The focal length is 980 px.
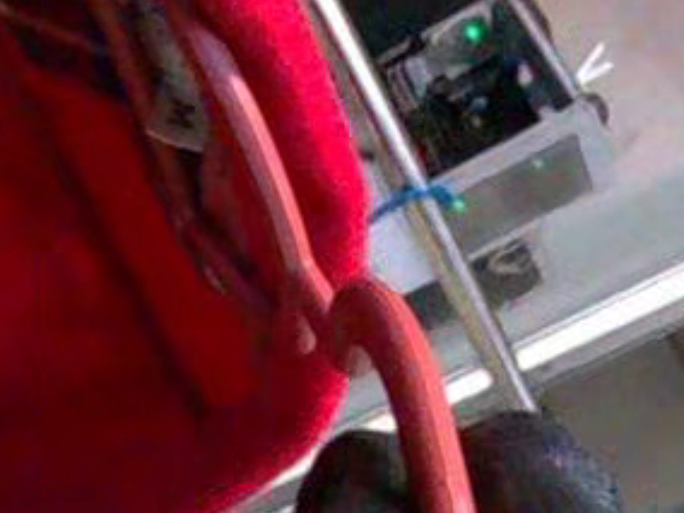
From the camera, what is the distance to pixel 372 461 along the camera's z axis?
78 mm

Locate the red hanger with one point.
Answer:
(401,403)

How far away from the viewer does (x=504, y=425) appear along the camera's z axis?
8.1 cm

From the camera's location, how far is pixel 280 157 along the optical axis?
0.330ft

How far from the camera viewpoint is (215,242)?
13.0 centimetres

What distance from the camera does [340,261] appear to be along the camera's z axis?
10.8 cm

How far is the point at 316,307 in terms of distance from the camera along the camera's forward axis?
0.102 m
